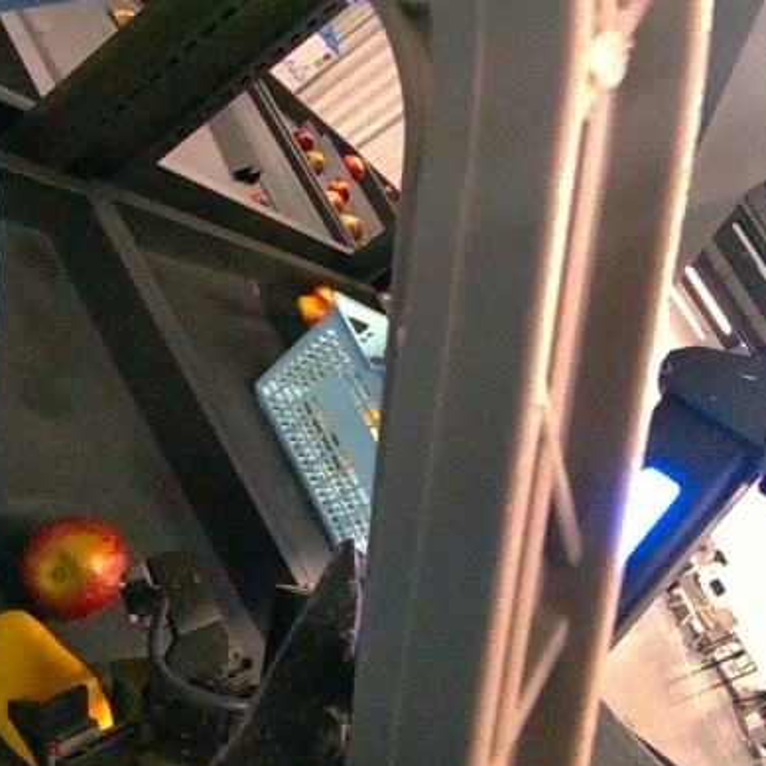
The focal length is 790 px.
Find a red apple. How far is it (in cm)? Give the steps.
Pixel: (75, 562)
Endpoints: (57, 616), (92, 518)
Size in the image = √((92 − 57)² + (616 − 518)²) = 104 px
Real size ≈ 7.4 cm
Depth = focal length × real size ÷ size in the image = 790 × 7.4 ÷ 104 = 56.2 cm
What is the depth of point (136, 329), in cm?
80.2
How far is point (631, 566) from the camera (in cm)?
28.3
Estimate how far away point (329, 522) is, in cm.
103.1
